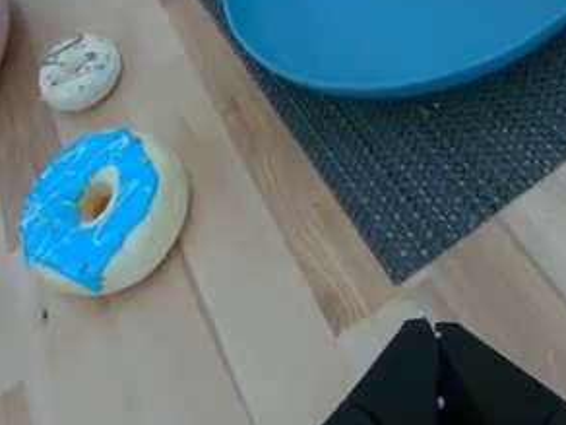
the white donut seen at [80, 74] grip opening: 0.05m.
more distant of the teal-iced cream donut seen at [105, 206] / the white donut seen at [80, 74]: The white donut.
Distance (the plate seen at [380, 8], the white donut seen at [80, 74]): 0.17m.
